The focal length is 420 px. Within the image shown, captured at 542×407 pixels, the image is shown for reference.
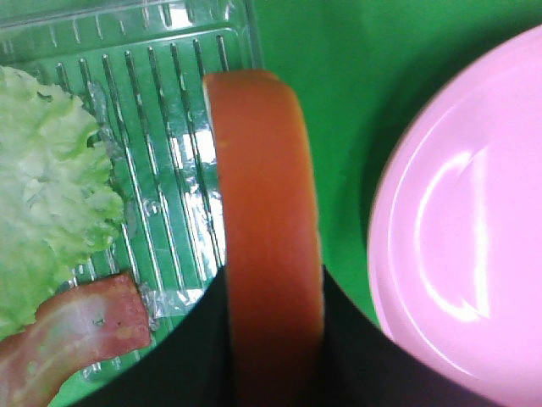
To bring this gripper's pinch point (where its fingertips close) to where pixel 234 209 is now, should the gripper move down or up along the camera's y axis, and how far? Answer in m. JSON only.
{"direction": "up", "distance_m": 0.027}

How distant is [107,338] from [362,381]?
192mm

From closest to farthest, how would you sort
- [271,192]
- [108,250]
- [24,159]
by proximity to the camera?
[271,192]
[24,159]
[108,250]

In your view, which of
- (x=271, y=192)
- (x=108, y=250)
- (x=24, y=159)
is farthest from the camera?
(x=108, y=250)

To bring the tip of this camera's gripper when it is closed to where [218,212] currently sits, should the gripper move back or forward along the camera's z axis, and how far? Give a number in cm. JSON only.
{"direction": "forward", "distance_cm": 9.4}

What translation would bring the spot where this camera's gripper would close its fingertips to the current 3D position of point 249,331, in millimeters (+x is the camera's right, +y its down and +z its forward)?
(-4, -4, -43)

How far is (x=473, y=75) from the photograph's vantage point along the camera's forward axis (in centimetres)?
17.9

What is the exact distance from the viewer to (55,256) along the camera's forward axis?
0.206 m

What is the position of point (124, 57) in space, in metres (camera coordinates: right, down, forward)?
(-0.068, -0.060, 0.198)

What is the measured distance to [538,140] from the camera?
20.6cm

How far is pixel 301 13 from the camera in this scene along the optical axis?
196mm

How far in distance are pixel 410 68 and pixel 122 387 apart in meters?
0.186

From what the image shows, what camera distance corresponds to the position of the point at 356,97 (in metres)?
0.204

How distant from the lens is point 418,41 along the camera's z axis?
0.200 meters

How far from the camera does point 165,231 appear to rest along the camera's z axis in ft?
0.708

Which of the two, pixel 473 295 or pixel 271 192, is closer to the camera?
pixel 271 192

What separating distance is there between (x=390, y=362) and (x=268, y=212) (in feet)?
0.108

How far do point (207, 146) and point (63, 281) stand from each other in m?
0.099

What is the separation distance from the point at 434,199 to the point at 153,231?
0.143m

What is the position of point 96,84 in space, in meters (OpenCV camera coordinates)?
(-0.082, -0.048, 0.201)

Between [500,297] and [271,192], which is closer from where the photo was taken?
[271,192]

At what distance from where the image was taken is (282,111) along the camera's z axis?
83 millimetres

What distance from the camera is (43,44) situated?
0.196 metres

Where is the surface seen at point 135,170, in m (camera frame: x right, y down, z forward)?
(-0.067, -0.008, 0.209)

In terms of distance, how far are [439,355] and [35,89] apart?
0.786 feet

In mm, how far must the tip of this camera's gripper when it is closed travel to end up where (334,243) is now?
105

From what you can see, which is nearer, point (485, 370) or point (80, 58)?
point (80, 58)
